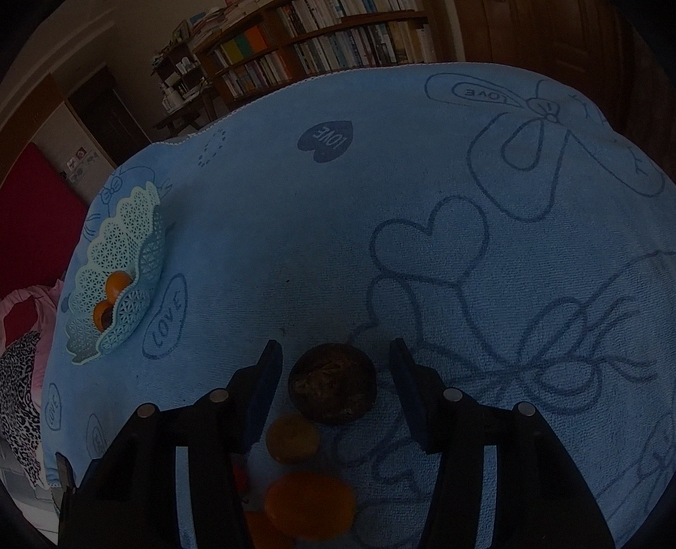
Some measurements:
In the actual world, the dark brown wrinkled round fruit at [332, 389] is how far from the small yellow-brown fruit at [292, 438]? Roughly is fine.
~0.03 m
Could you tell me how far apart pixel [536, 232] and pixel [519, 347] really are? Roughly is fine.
Roughly 0.07 m in a straight line.
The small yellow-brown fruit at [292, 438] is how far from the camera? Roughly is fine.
0.10 m.
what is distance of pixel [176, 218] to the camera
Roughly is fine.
Roughly 0.27 m from the viewpoint.
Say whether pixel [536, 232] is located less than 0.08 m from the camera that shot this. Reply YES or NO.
NO
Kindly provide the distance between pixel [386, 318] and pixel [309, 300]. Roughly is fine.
0.05 m
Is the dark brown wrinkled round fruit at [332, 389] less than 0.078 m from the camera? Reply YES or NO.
NO
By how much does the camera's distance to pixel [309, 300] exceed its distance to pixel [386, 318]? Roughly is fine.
0.02 m farther.
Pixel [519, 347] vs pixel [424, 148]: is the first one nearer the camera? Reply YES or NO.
YES
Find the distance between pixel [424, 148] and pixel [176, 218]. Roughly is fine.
Roughly 0.28 m.
